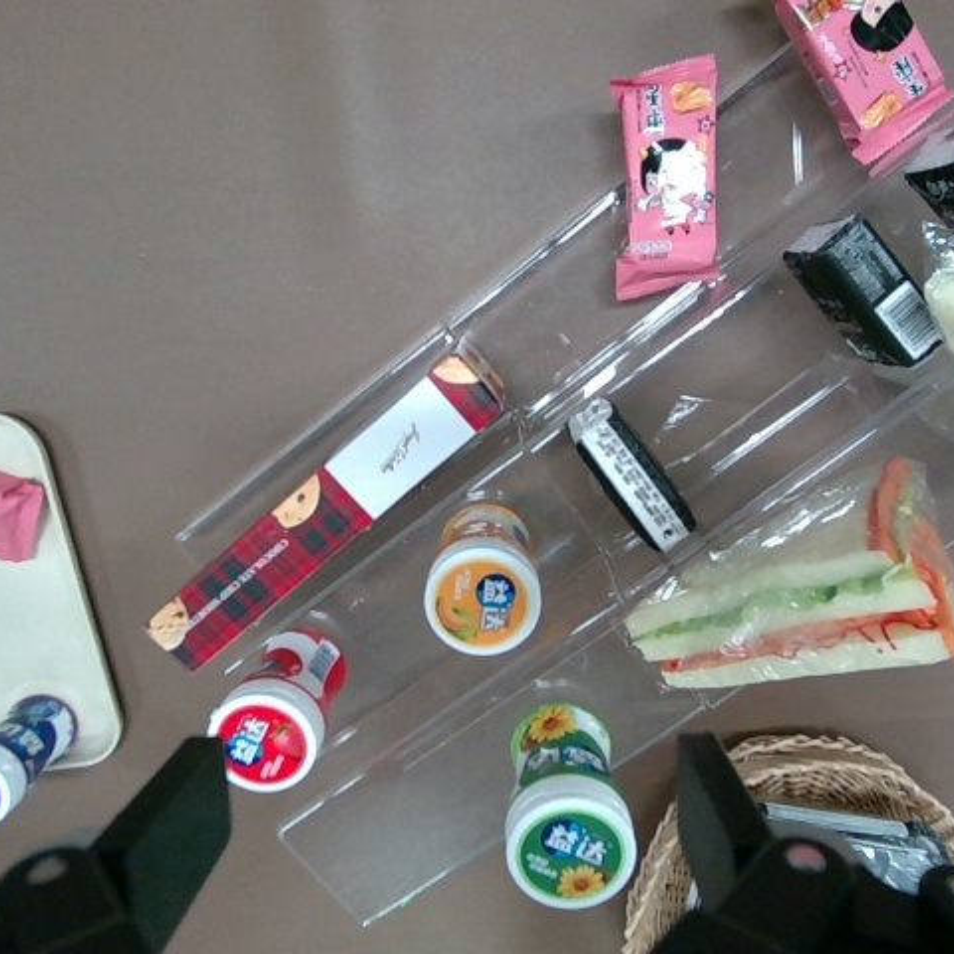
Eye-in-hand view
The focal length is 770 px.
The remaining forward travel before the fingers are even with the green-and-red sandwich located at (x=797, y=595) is 139 mm.
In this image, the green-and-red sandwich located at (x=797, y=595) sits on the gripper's right.
